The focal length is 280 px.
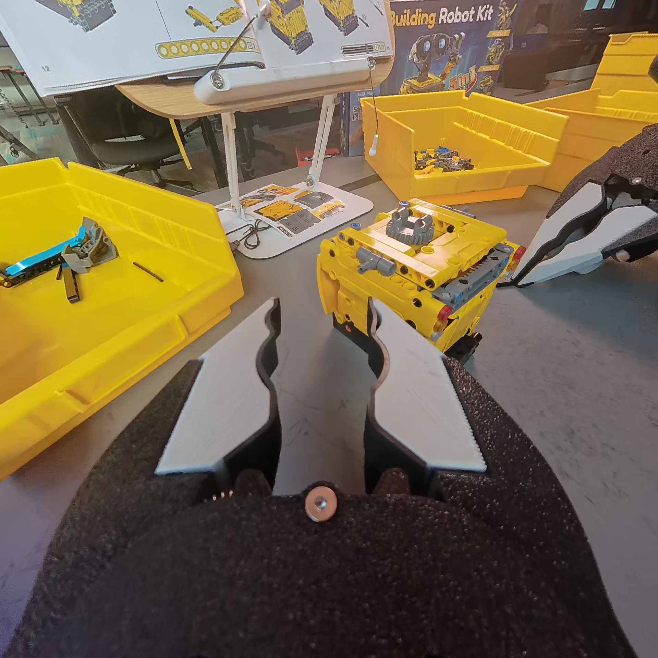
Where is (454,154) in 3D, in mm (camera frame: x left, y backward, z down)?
(-255, -561, -356)

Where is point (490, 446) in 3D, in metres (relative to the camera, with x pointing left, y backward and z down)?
(-0.039, -0.067, 0.028)

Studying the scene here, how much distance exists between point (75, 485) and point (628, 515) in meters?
0.322

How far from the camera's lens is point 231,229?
0.391 m

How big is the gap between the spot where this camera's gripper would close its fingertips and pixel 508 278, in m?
0.241

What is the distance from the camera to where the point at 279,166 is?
2.678 m

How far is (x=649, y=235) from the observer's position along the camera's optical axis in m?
0.216

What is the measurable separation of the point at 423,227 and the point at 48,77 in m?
0.284

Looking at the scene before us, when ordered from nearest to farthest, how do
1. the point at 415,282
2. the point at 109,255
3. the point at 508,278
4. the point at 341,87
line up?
1. the point at 415,282
2. the point at 508,278
3. the point at 341,87
4. the point at 109,255

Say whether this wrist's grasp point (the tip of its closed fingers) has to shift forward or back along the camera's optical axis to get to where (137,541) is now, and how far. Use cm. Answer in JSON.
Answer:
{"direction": "back", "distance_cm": 10.3}

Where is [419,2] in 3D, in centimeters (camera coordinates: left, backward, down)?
(-15.2, -46.4, -54.9)

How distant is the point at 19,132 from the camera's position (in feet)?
10.037

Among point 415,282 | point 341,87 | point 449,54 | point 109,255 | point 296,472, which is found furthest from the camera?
point 449,54

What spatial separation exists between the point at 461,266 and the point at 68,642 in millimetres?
168

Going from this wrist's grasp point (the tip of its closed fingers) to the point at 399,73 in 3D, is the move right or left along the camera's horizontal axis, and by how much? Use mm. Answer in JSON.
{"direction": "right", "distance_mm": 134}

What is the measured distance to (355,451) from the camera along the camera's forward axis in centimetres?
18.1

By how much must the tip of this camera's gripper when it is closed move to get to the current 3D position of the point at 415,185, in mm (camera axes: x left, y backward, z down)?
(-118, -224, -181)

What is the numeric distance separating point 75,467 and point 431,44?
0.777 metres

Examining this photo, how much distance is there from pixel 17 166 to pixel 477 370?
0.503 metres

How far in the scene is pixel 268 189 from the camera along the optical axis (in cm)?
49.5

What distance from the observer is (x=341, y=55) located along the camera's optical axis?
0.997 feet

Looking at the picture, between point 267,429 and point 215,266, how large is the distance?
210mm

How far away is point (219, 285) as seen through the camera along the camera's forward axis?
22.6 cm

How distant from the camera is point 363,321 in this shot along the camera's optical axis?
0.202 meters

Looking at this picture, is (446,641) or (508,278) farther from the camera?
(508,278)

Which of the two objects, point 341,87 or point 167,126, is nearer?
point 341,87
